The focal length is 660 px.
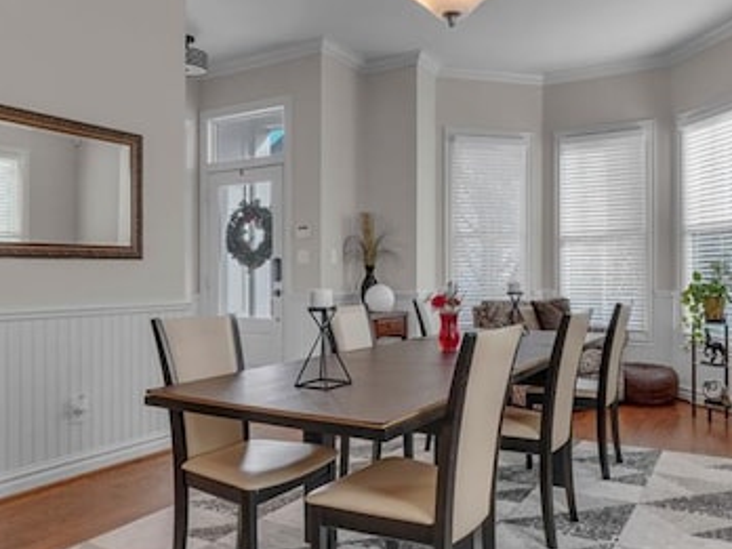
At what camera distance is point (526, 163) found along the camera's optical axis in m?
6.19

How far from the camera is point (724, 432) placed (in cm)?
436

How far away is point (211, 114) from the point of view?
19.9ft

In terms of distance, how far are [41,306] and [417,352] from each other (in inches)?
77.4

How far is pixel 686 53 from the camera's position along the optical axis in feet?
17.7

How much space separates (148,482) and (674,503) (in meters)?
2.63

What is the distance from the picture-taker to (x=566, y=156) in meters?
6.12

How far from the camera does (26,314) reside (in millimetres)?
3428

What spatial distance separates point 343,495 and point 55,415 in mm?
2276

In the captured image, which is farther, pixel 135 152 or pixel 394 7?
pixel 394 7

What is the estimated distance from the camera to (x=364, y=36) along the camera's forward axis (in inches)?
209

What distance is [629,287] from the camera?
5.81 meters

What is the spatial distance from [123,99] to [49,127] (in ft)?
1.75

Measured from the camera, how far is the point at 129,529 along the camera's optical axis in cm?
288

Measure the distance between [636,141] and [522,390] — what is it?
2.64 meters

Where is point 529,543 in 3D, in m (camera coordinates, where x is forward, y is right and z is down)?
(2.60, 0.65, 1.07)

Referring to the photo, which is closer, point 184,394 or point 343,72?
point 184,394

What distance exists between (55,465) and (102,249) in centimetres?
118

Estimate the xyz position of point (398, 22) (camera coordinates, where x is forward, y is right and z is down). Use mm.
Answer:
(4982, 254, -1893)

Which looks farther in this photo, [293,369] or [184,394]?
[293,369]

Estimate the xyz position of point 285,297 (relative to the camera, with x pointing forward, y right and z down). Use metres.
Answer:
(5.62, -0.67, 0.20)

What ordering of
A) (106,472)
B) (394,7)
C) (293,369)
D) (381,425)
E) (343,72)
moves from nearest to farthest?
(381,425), (293,369), (106,472), (394,7), (343,72)

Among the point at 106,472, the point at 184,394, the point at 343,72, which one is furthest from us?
the point at 343,72
